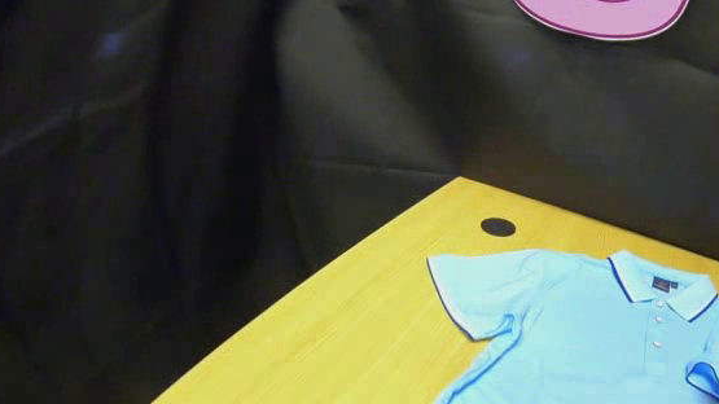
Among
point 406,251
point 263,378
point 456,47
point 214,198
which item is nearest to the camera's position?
point 263,378

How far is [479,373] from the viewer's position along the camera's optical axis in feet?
1.10

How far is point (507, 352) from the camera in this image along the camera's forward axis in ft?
1.18

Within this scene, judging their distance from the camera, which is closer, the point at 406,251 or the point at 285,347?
the point at 285,347

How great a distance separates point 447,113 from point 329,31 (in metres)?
0.29

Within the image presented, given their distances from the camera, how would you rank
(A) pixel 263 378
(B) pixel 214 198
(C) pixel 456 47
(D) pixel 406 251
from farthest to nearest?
(B) pixel 214 198
(C) pixel 456 47
(D) pixel 406 251
(A) pixel 263 378

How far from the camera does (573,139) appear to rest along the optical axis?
22.26 inches

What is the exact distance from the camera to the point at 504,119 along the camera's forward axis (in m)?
0.63

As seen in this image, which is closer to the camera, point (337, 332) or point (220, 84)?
point (337, 332)

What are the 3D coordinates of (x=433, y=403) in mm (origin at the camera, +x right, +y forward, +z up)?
(50, 313, -192)

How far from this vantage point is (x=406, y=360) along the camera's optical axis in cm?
36.4

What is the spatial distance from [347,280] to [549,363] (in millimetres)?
249

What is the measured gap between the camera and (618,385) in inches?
11.51

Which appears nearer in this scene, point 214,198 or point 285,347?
point 285,347

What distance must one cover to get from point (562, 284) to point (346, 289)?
263mm

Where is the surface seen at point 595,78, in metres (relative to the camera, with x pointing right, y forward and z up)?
(0.318, 0.511, 0.219)

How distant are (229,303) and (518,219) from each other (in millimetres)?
615

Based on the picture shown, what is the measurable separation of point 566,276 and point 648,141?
0.27 metres

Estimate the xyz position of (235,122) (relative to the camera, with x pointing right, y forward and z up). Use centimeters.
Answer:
(-25.0, 76.3, 17.1)

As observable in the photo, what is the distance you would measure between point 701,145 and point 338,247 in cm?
71.2

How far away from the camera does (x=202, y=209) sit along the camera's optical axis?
2.483 feet

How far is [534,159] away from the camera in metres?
0.62

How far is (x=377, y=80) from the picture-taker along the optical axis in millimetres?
716
